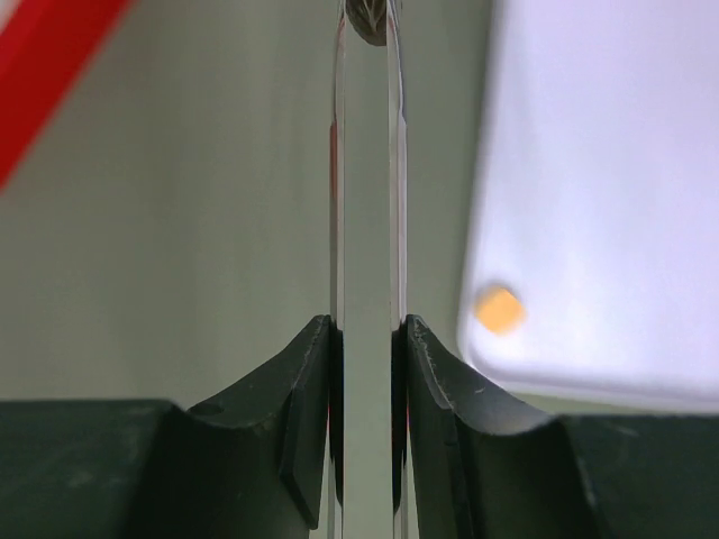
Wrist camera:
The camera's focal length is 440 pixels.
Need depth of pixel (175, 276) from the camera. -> The depth is 12.6 inches.
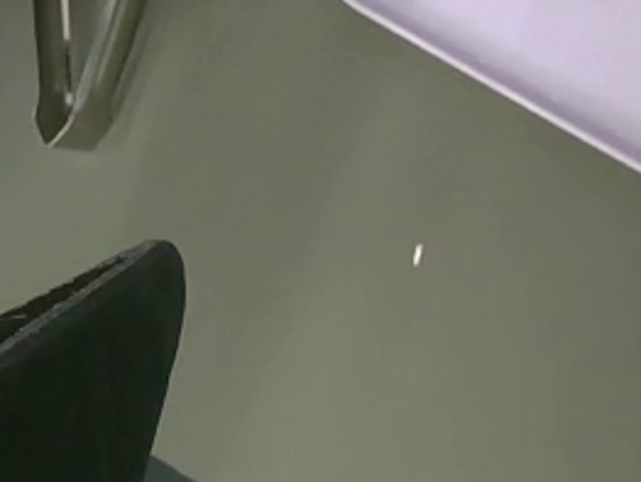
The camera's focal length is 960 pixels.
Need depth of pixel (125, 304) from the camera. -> The depth is 5.2 inches.
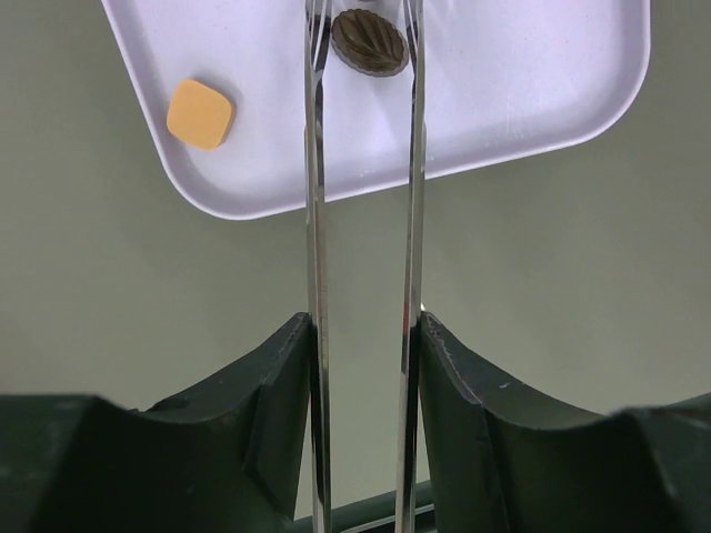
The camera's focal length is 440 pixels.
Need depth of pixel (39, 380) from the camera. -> The depth is 10.3 inches.
